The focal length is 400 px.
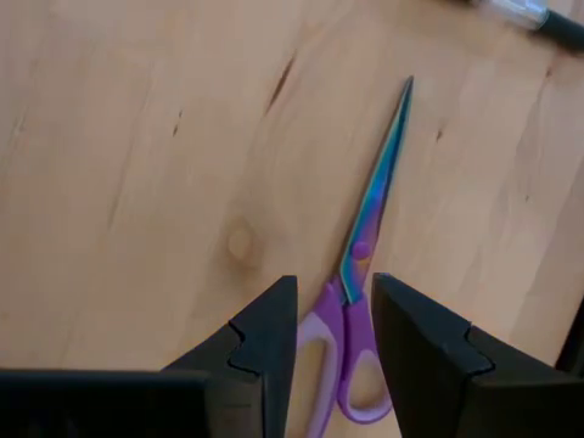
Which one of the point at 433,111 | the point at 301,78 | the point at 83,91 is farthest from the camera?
the point at 433,111

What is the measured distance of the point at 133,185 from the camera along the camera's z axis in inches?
6.85

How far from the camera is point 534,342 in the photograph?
0.251 m

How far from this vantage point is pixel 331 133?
0.645 feet

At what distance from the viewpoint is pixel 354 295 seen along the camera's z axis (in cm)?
20.9

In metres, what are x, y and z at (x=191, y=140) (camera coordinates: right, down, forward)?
(-0.046, -0.036, 0.179)

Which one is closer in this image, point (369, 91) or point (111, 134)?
point (111, 134)

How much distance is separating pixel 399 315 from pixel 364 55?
0.506 feet

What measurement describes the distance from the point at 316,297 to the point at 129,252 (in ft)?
0.311

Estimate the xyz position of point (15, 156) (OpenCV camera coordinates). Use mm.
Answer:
(-115, -26, 160)

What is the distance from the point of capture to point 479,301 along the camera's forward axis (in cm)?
23.5

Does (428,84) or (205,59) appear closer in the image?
(205,59)

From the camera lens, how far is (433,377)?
0.214 feet

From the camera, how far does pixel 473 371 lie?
0.057m

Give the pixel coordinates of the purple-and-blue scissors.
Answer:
[369,213]

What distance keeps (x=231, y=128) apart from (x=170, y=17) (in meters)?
0.053

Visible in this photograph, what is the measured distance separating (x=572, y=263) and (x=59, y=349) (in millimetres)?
296

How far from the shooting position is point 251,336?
0.069 metres
